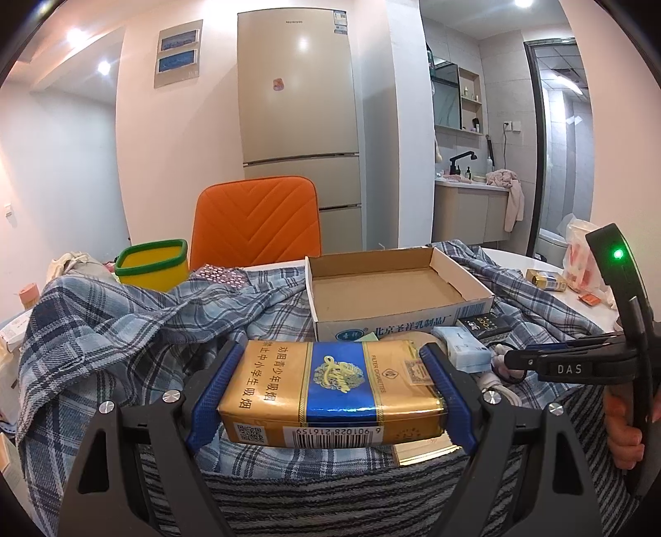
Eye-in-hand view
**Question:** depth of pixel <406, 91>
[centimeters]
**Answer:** 104.0 centimeters

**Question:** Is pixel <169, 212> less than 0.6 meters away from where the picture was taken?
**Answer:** no

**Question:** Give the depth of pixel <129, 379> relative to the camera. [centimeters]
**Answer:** 14.8 centimeters

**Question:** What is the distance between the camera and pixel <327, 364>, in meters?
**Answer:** 0.105 meters

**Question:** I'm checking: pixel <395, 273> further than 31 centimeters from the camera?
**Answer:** yes

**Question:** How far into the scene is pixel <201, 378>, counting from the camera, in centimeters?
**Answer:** 8.0 centimeters

